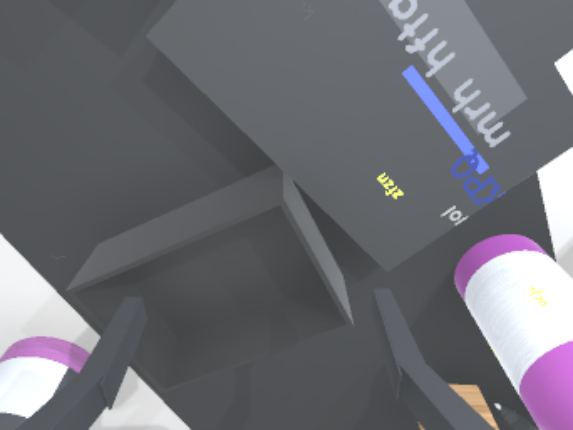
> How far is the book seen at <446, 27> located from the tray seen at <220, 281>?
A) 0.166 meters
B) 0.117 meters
A) 0.166 meters
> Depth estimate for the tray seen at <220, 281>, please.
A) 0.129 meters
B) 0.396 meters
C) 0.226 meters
C) 0.226 meters
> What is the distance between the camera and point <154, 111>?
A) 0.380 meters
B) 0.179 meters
B) 0.179 meters
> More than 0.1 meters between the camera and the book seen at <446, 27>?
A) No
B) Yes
B) Yes
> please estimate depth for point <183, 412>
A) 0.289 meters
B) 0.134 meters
A) 0.289 meters
